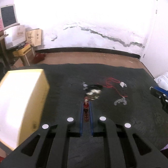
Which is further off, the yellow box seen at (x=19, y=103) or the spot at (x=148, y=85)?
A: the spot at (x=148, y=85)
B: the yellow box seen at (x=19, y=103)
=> A
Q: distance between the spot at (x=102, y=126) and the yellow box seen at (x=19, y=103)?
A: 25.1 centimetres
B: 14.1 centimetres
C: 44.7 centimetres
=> A
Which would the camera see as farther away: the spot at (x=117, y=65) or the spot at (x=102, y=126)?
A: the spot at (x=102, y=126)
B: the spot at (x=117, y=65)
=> B
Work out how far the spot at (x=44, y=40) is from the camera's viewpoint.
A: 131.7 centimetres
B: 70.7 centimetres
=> A
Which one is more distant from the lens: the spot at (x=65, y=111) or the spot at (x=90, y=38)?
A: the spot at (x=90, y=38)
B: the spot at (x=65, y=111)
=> A
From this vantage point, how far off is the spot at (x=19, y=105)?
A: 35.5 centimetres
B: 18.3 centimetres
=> B
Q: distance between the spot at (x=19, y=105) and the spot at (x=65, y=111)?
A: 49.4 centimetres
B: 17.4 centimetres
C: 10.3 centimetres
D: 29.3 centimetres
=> B
